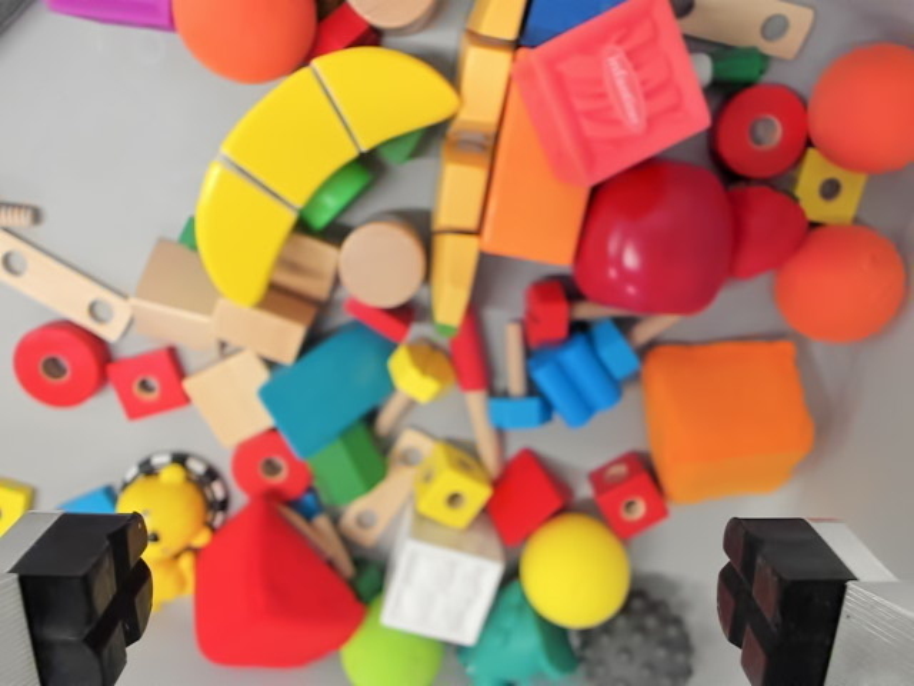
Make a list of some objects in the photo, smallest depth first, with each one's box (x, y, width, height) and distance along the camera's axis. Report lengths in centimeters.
- pink plastic block: [513, 0, 198, 186], 27.5 cm
- orange ball: [173, 0, 144, 83], 30.4 cm
- red toy apple: [574, 160, 160, 154], 32.8 cm
- orange foam cube: [480, 81, 110, 185], 34.1 cm
- orange ball: [808, 43, 106, 131], 34.4 cm
- teal wooden block: [376, 129, 50, 35], 35.0 cm
- orange ball: [775, 226, 130, 117], 35.5 cm
- red toy apple: [728, 186, 80, 93], 35.7 cm
- teal wooden block: [179, 216, 18, 36], 36.3 cm
- teal wooden block: [260, 323, 136, 136], 37.6 cm
- red pyramid block: [196, 499, 168, 168], 37.8 cm
- orange foam cube: [643, 340, 171, 163], 38.5 cm
- teal wooden block: [307, 422, 79, 84], 39.6 cm
- yellow ball: [520, 513, 110, 116], 39.8 cm
- white textured cube: [381, 509, 125, 137], 40.1 cm
- yellow bear toy: [117, 464, 94, 148], 40.6 cm
- lime green ball: [340, 596, 104, 90], 41.2 cm

